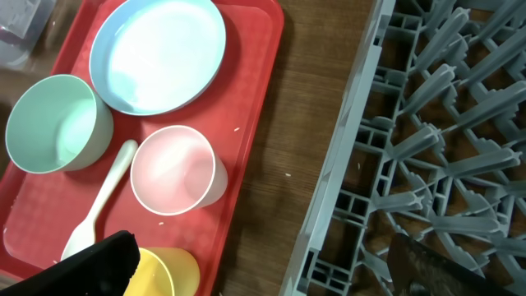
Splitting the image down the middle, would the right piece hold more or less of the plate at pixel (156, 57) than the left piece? less
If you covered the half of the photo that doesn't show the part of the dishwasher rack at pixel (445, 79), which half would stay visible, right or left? right
